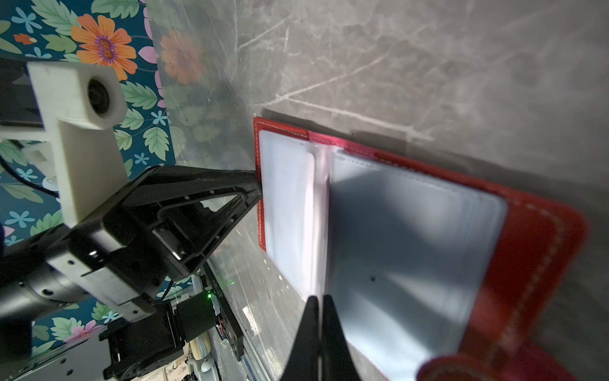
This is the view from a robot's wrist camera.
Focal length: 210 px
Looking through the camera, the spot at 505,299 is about 6.3 cm away.
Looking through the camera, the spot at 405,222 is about 8.1 cm away.
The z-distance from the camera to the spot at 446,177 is 7.1 cm.
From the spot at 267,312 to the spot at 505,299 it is 22.8 cm.
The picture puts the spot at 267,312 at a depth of 23.7 cm.
